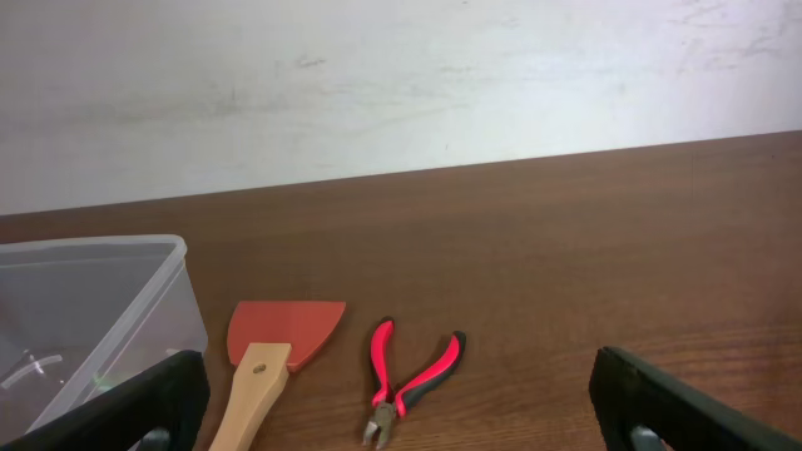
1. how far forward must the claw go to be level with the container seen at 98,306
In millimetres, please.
Estimated 194 mm.
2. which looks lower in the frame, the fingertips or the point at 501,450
The point at 501,450 is lower in the frame.
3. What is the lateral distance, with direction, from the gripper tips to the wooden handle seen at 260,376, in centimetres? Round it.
Something like 10 cm left.
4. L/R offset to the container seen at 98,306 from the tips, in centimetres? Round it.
Roughly 25 cm left for the container seen at 98,306.
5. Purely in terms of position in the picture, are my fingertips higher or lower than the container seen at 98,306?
In the picture, the fingertips appear lower than the container seen at 98,306.
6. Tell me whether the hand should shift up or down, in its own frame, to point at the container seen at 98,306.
For pointing at the container seen at 98,306, the required vertical shift in the gripper's frame is down.
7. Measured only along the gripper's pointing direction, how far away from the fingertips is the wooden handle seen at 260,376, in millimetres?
The wooden handle seen at 260,376 is 145 mm ahead.
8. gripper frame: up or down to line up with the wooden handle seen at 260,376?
In the gripper's own frame, pointing straight at the wooden handle seen at 260,376 requires the gripper to move down.
